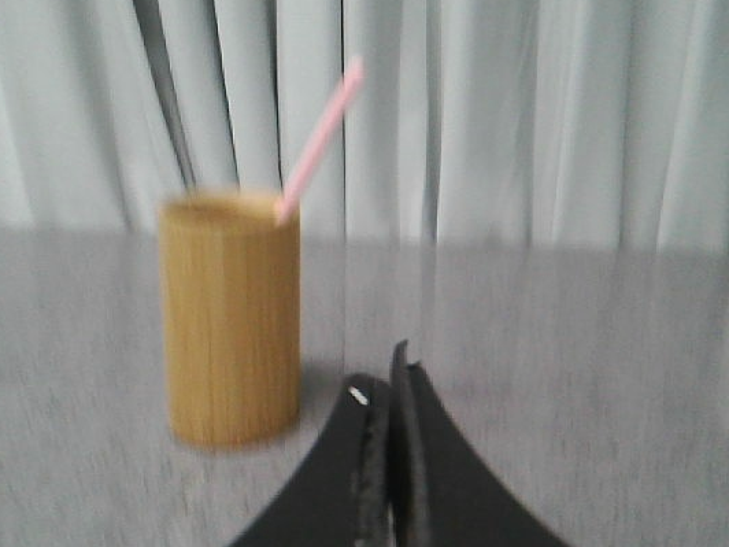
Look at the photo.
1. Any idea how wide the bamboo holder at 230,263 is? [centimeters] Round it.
Around 7 cm, I'd say.
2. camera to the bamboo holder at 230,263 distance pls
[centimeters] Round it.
Estimated at 36 cm.
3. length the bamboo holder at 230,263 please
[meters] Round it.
Somewhere around 0.15 m.
